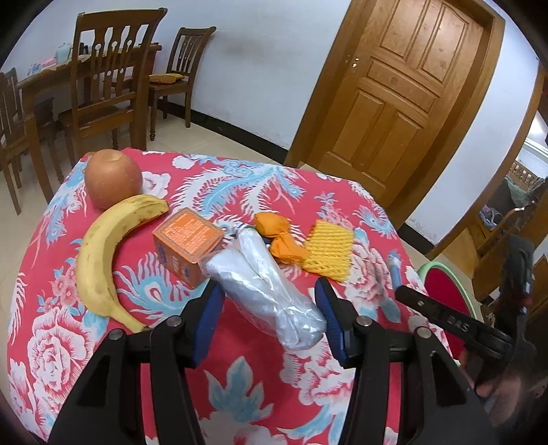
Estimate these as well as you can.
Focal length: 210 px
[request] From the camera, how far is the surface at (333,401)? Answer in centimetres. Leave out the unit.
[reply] 13.6
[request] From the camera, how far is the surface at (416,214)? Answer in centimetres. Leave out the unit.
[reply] 123.7
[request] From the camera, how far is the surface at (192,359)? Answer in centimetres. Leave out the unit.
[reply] 6.2
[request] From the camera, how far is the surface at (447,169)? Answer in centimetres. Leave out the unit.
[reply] 96.2
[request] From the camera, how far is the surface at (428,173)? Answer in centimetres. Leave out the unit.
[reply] 104.5
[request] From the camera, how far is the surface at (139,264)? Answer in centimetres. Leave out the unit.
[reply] 17.5
